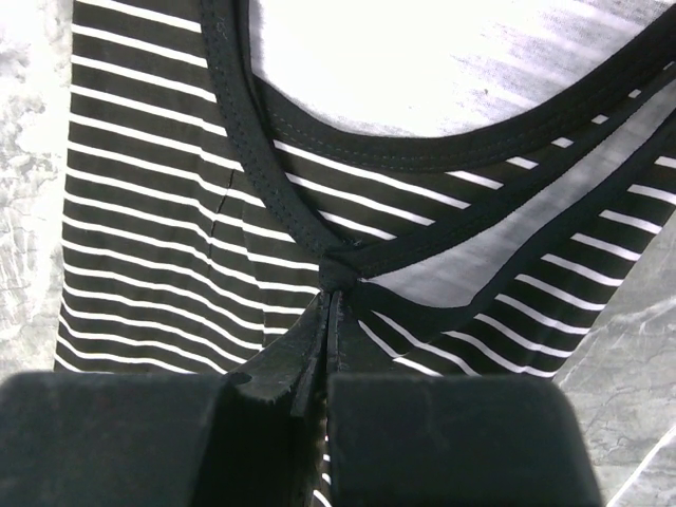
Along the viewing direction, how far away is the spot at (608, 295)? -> The estimated depth of the spot at (608, 295) from the camera is 14.0 cm.
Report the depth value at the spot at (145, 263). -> The estimated depth of the spot at (145, 263) from the camera is 17.1 cm.
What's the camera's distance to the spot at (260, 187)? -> Relative to the camera, the spot at (260, 187) sits at a depth of 14.7 cm.
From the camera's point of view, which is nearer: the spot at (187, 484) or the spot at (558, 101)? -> Comparing the spot at (187, 484) with the spot at (558, 101), the nearer to the camera is the spot at (187, 484).
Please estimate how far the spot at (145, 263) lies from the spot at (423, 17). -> The Euclidean distance from the spot at (145, 263) to the spot at (423, 17) measures 13.9 cm.
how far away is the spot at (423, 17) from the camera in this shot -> Relative to the camera, the spot at (423, 17) sits at a depth of 12.4 cm.
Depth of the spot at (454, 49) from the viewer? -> Relative to the camera, the spot at (454, 49) sits at a depth of 12.5 cm.
